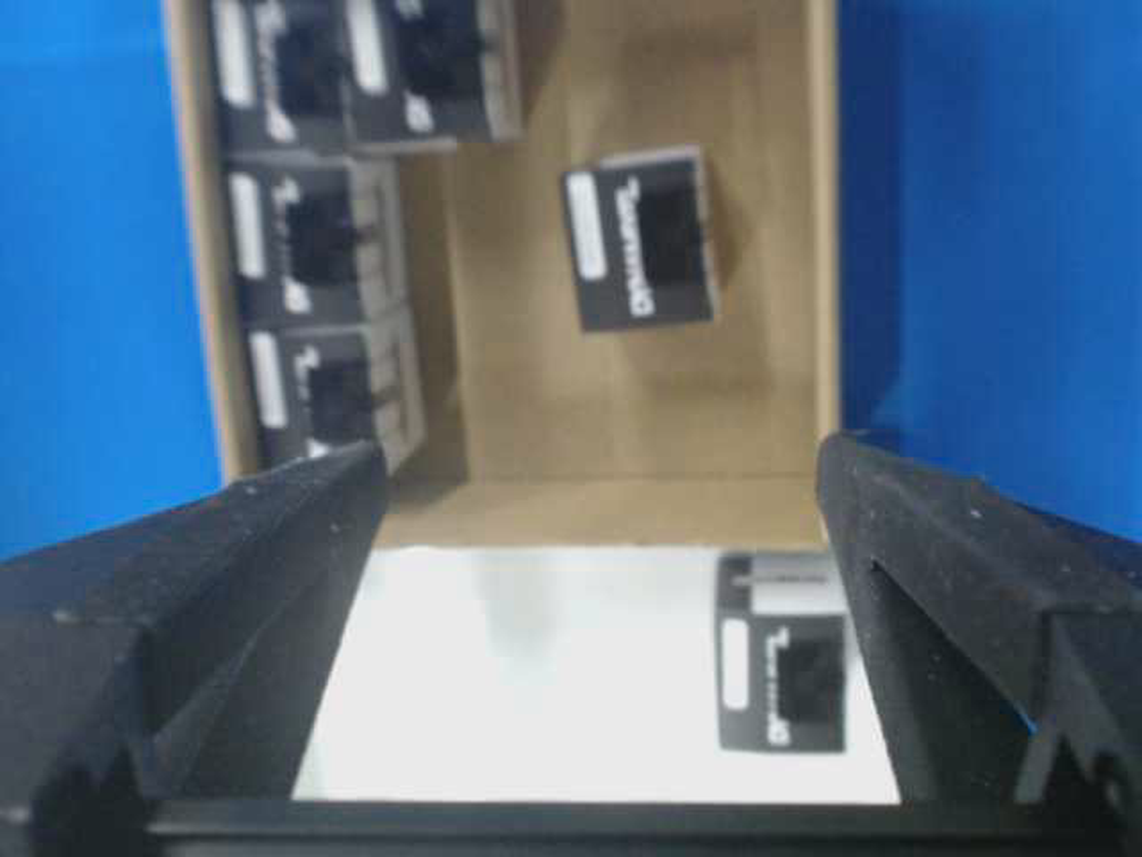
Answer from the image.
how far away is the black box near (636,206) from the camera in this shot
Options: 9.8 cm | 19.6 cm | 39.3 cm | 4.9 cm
39.3 cm

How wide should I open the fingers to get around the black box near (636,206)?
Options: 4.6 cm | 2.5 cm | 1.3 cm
4.6 cm

